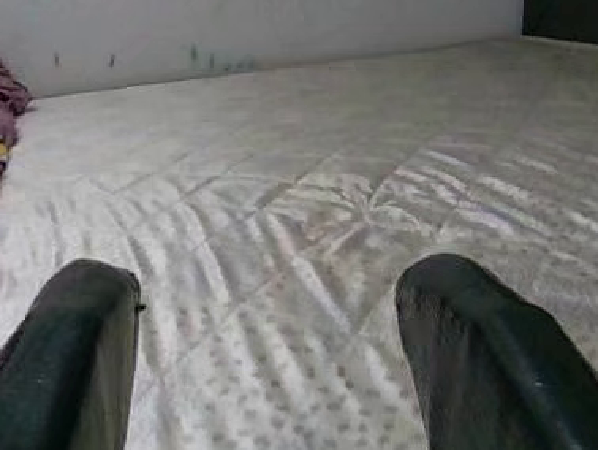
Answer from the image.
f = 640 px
Depth reading at point (298, 141) in mm? Reply in plain English.
The camera sees point (298, 141) at a depth of 914 millimetres.
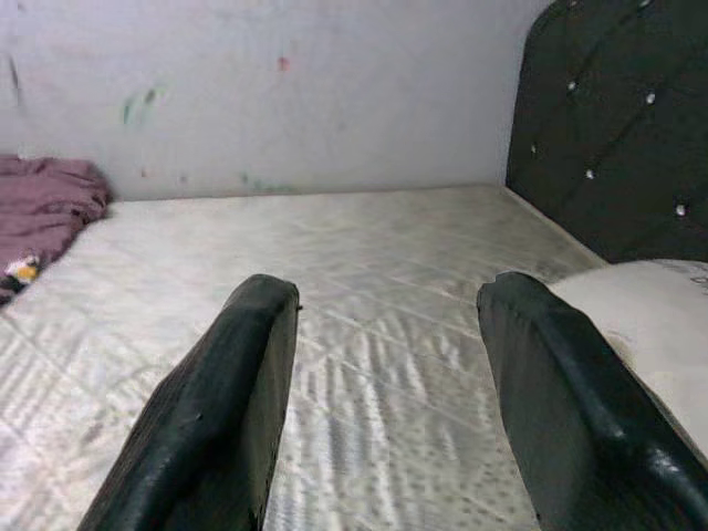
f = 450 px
Depth reading at point (361, 420) in mm? Reply in plain English.
The camera sees point (361, 420) at a depth of 609 millimetres.
